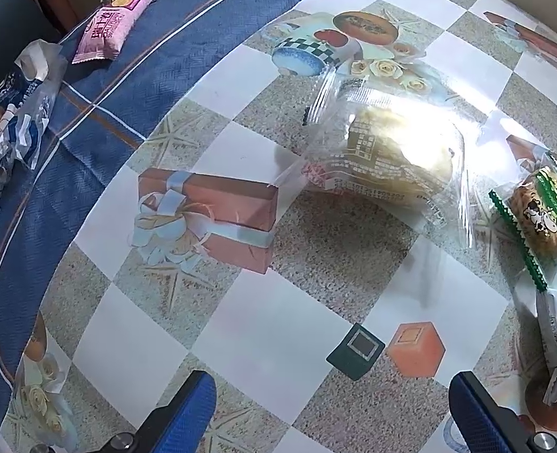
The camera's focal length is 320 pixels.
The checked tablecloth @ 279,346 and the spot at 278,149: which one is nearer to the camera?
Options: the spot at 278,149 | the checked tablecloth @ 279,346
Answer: the checked tablecloth @ 279,346
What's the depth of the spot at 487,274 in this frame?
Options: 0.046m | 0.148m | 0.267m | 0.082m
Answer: 0.148m
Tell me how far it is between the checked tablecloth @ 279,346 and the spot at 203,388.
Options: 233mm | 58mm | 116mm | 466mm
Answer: 58mm
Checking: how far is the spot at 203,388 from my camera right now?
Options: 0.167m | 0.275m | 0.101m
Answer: 0.101m
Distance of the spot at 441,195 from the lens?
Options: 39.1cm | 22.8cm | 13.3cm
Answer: 13.3cm
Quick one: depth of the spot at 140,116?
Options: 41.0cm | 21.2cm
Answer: 21.2cm
